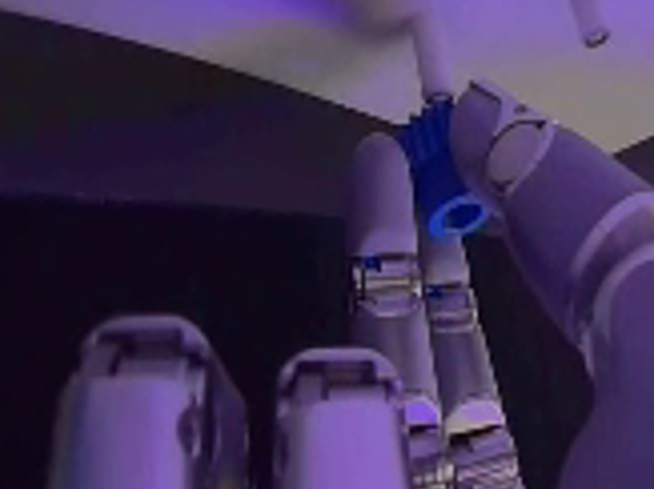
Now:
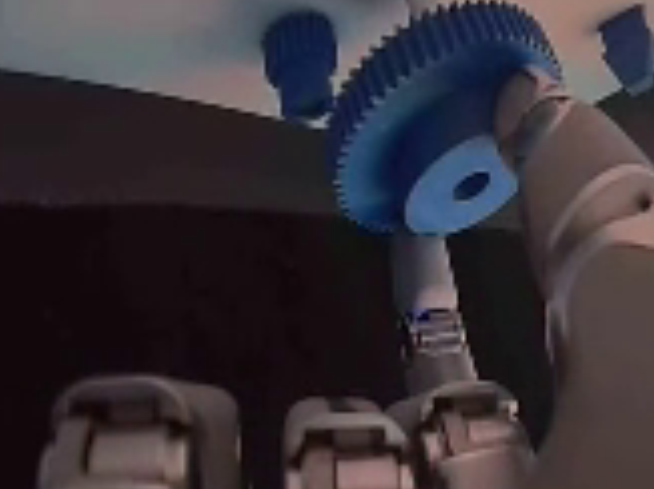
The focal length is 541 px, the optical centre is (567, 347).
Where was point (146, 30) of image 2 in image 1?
out of view
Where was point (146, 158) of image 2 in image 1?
[204, 153]
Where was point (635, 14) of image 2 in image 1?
out of view
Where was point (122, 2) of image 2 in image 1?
out of view
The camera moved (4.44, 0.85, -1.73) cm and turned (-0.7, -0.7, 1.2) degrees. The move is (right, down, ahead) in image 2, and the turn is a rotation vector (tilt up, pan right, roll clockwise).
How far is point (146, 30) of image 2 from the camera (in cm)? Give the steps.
Same point in image 1: out of view, so can't triangulate
Depth by eye ≈ 10.7 cm
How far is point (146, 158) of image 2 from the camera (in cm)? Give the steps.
Same point in image 1: (204, 153)
Lens distortion: too large to triangulate
Depth by eye ≈ 16.4 cm
